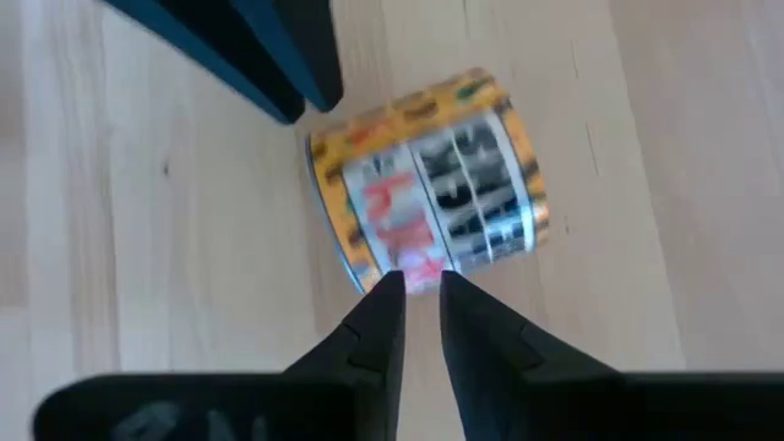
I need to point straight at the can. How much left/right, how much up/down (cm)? right by 0.0 cm and up by 2.7 cm
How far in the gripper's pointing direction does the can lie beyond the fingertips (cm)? roughly 0.9 cm
